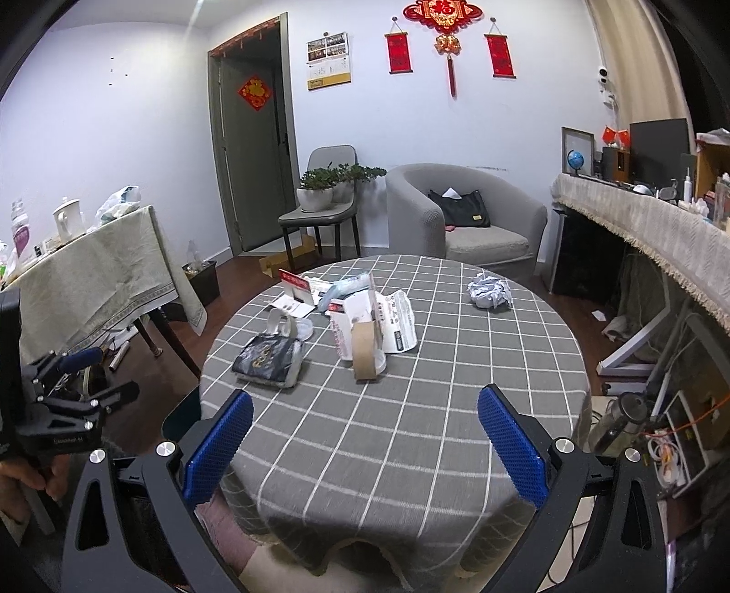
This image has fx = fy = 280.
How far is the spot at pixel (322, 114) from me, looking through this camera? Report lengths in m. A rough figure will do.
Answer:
1.55 metres
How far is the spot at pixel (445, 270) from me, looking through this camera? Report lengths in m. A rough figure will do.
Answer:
0.49 metres
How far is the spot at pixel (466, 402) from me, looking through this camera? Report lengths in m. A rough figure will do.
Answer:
0.24 metres
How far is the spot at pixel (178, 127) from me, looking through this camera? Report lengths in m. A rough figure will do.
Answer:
1.51 metres
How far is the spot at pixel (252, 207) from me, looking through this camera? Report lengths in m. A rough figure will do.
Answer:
2.46 metres
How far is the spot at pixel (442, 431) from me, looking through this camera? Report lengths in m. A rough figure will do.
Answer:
0.21 metres
